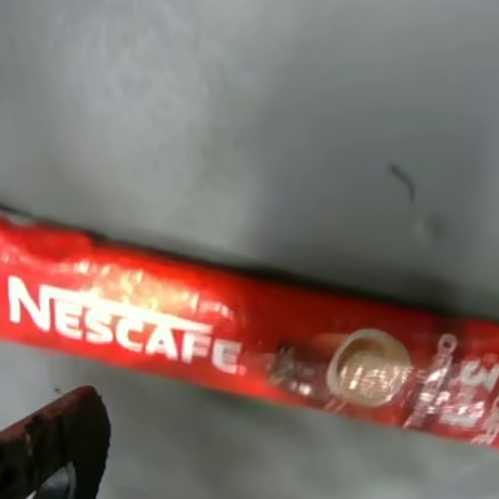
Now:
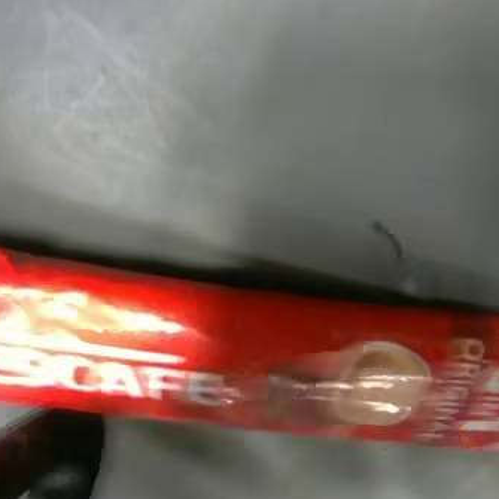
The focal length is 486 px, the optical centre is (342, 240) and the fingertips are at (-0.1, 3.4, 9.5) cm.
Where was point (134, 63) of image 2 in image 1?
[183, 18]
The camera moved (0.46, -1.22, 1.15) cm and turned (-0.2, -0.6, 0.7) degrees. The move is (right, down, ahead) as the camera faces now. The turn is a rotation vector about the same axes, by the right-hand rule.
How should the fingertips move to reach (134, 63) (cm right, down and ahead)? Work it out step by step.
Match in image 1: (183, 18)
Lens distortion: small
Corrected for the turn = (183, 18) rotated by (0.2, 0.6, -0.7) degrees = (186, 19)
Shift in x = 186 - 134 = 52 px
Pixels from centre = 186 - 342 = -156 px
Depth = (focal length · move right - pixels from centre · move ahead) / shift = (486 · 0.46 - (-156) · 1.15) / 52 = (223.56 - (-179.4)) / 52 = 402.96 / 52 = 7.7 cm
Right of the camera = (x - centre x) · depth / focal length = (134 - 342) · 7.7 / 486 = -3.3 cm
Down from the camera = (y - centre y) · depth / focal length = (63 - 240) · 7.7 / 486 = -2.8 cm
From the fingertips = (right, down, depth) - fingertips = (-3.3, -2.8, 7.7) - (-0.1, 3.4, 9.5) = (-3.2, -6.2, -1.8) cm
Would closing now pinch that exact spot? no
